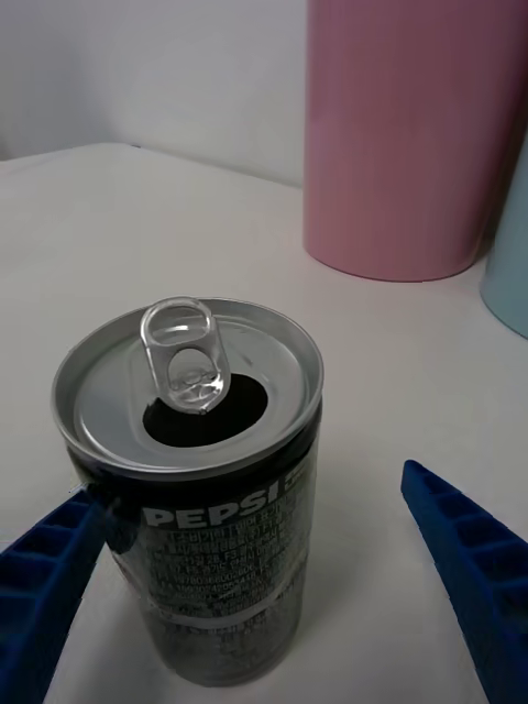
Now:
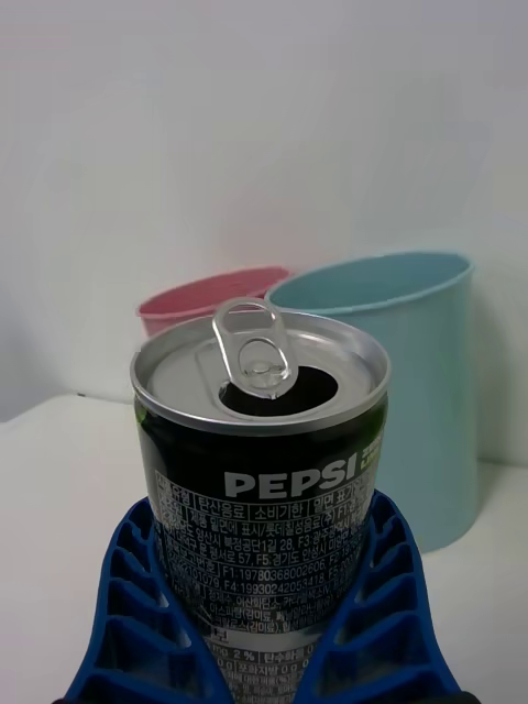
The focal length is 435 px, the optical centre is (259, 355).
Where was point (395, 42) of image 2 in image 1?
out of view
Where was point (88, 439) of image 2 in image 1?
[145, 183]
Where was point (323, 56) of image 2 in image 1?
out of view
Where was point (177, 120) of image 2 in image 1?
out of view
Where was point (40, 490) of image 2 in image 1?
[82, 216]
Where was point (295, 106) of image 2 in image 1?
out of view
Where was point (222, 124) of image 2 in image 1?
out of view
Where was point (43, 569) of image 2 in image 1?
[84, 288]
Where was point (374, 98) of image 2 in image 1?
out of view
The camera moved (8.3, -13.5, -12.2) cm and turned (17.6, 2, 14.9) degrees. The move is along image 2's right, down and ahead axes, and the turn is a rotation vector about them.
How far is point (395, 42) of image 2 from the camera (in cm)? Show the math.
Same point in image 1: out of view, so can't triangulate
Estimated depth ≈ 33.3 cm
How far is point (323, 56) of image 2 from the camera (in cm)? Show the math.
Same point in image 1: out of view, so can't triangulate
Estimated depth ≈ 36.6 cm
